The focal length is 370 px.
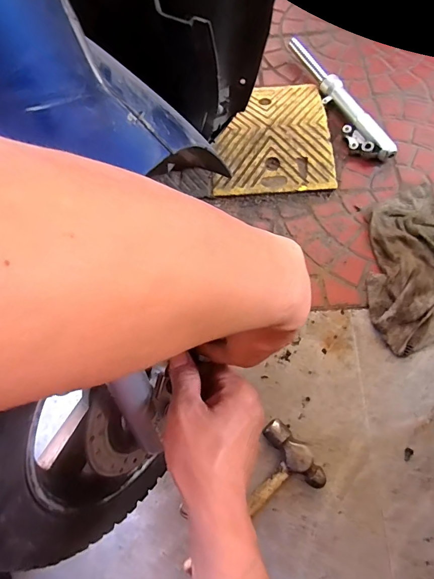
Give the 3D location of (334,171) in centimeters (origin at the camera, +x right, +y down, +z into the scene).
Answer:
(23.4, -23.5, 74.4)

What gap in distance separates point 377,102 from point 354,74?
102mm

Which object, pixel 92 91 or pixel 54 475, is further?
pixel 54 475

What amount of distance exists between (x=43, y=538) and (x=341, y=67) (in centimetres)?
104.7

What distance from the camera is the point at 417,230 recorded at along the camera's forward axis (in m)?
0.69

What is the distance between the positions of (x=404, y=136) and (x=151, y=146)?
0.76 metres

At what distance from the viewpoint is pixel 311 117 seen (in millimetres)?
782

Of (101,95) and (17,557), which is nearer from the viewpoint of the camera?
(101,95)

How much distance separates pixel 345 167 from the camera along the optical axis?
0.77m

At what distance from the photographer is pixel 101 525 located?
42.3 centimetres

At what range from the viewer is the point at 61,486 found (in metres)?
0.37

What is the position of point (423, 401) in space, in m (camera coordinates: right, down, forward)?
(0.325, 0.176, 0.591)

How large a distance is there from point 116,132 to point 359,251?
1.912 ft

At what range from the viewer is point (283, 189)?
0.74m

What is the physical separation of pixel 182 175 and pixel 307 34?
557mm

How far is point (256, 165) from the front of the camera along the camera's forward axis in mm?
754

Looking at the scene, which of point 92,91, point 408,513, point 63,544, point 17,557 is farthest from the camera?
point 408,513

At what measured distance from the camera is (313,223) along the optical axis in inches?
28.16

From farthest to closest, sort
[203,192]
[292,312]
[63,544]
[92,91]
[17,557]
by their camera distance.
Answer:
1. [203,192]
2. [63,544]
3. [17,557]
4. [292,312]
5. [92,91]

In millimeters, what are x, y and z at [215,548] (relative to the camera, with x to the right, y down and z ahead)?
(-1, 172, 249)

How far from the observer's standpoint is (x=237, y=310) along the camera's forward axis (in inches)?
7.12

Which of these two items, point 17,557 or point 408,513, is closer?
point 17,557

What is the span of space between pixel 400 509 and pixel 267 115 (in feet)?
2.45
